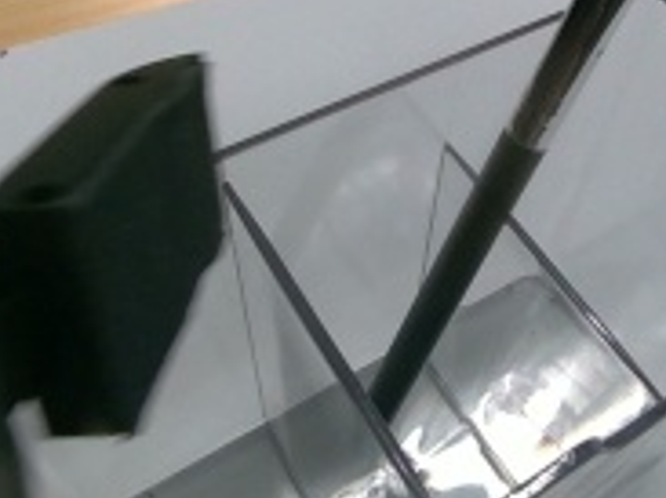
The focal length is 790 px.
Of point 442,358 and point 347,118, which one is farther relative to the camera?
point 442,358

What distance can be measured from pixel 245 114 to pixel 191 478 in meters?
0.113

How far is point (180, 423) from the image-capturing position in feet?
0.633

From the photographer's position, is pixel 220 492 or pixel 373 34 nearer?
pixel 220 492

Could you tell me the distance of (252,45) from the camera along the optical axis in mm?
268

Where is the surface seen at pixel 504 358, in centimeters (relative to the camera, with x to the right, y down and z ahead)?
(4.3, 2.7, 19.8)

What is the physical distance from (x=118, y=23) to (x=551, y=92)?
0.214 meters

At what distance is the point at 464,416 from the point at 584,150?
0.072 metres

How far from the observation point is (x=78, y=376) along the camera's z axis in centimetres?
8.1

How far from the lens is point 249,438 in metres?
0.192

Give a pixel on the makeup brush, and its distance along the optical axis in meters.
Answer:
(536, 129), 0.102 meters

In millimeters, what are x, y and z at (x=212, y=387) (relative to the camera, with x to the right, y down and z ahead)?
(-27, 32, 195)

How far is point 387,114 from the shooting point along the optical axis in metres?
0.125

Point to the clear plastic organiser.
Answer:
(394, 441)

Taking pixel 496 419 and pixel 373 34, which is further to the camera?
pixel 373 34

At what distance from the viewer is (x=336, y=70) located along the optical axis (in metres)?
0.262

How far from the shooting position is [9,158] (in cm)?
24.2

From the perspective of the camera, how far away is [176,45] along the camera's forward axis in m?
0.268

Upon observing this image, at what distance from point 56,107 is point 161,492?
0.417 ft
